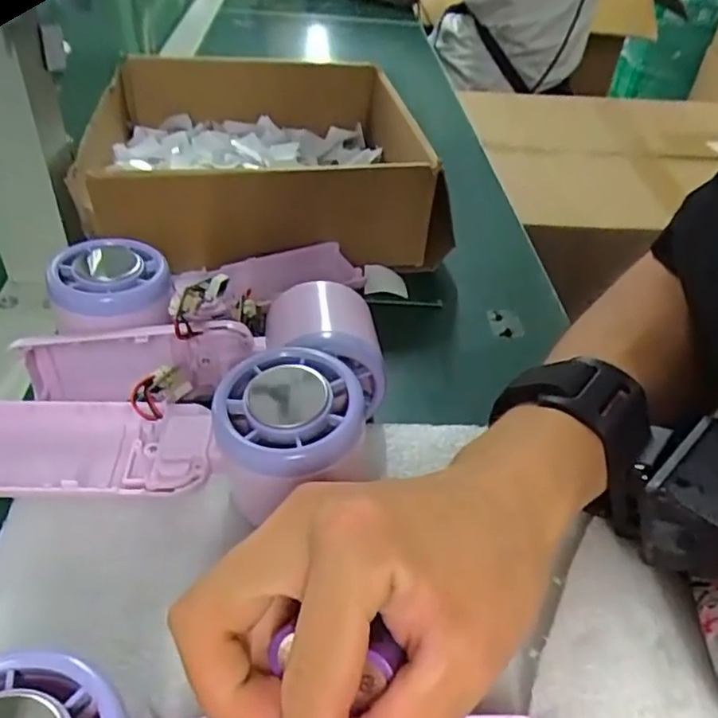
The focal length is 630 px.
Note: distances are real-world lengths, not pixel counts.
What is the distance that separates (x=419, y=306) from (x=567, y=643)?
22.2cm

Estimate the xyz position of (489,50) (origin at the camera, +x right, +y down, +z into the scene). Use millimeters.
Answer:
(230, -543, 1114)

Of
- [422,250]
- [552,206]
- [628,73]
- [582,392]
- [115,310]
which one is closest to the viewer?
[582,392]

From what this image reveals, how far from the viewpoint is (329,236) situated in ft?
1.260

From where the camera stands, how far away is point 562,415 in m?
0.243

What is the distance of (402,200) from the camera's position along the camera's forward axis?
378mm

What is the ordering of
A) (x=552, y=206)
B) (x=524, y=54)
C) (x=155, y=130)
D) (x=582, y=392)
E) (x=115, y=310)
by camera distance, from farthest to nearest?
1. (x=524, y=54)
2. (x=552, y=206)
3. (x=155, y=130)
4. (x=115, y=310)
5. (x=582, y=392)

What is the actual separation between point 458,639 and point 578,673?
0.067 metres

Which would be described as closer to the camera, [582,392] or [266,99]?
[582,392]

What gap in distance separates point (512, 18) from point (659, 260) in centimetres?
93.2

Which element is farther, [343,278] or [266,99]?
[266,99]

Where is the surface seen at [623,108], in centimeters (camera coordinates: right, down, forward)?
(37.4, -35.3, 89.4)

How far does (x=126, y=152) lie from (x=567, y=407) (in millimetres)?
361

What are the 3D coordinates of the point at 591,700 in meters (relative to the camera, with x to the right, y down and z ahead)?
(0.074, 0.108, 0.201)

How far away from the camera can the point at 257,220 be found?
36.7 cm

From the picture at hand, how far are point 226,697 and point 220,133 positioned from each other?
41.9cm

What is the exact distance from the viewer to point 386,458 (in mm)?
286

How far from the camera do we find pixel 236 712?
164 mm

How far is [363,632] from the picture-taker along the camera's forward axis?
0.521ft

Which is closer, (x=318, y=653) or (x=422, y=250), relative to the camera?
(x=318, y=653)

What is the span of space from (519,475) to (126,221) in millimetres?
262

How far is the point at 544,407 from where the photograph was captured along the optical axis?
0.816ft

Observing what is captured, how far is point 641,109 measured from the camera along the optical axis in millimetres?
891
